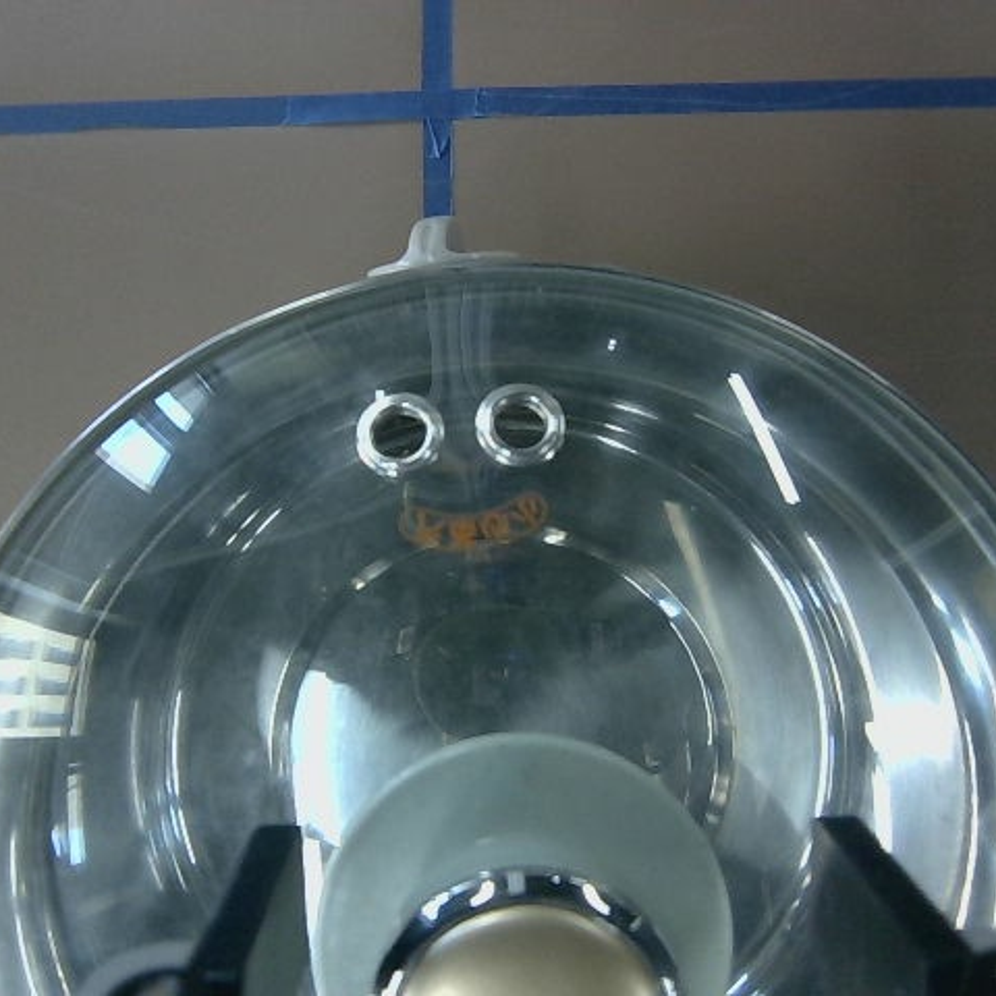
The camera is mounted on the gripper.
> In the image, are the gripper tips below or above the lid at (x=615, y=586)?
below
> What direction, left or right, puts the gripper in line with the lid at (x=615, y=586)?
right
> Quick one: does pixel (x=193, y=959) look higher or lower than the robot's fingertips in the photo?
lower
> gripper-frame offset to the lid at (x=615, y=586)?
right by 2.7 cm, up by 2.1 cm and forward by 12.5 cm
